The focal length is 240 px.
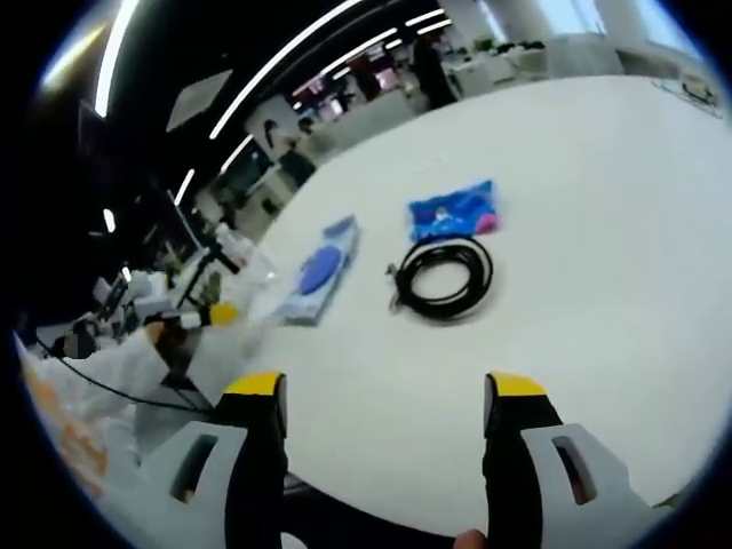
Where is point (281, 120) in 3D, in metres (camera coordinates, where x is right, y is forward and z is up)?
(-1.827, 3.652, 2.744)

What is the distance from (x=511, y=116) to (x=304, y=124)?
2.840 metres

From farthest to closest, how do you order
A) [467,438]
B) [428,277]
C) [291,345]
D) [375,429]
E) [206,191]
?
[206,191], [291,345], [428,277], [375,429], [467,438]

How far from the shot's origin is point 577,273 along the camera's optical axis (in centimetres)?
18.0

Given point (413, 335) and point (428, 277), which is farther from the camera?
point (428, 277)

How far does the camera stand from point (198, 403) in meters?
0.353

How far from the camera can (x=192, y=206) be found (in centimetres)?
411.1

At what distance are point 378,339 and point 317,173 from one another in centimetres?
104.2

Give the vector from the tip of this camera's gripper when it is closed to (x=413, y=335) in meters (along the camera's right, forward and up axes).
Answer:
(0.024, 0.119, -0.016)

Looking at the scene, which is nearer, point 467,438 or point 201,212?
point 467,438

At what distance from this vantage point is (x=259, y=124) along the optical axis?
363.3 centimetres

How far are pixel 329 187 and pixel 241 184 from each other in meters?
4.698

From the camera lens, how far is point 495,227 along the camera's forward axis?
281mm

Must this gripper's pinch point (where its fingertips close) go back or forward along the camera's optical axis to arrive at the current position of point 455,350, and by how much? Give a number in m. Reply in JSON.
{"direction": "forward", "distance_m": 0.082}

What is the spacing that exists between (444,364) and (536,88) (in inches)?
37.94

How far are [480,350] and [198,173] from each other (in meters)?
5.840

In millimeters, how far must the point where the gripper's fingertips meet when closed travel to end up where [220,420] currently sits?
97

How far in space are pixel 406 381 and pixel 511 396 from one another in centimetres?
15.3

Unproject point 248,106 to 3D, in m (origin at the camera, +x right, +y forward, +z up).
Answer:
(-2.488, 3.346, 3.052)

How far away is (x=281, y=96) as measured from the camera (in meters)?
3.301

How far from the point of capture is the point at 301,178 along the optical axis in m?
3.589

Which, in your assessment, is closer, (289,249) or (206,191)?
(289,249)

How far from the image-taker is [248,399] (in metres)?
0.076

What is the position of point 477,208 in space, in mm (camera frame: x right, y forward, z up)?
(134, 307, 81)

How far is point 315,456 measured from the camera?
0.194m

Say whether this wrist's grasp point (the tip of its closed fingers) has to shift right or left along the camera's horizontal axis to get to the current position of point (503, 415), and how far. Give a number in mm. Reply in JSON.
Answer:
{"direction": "right", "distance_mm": 32}

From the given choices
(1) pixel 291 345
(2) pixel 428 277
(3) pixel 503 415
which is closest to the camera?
(3) pixel 503 415
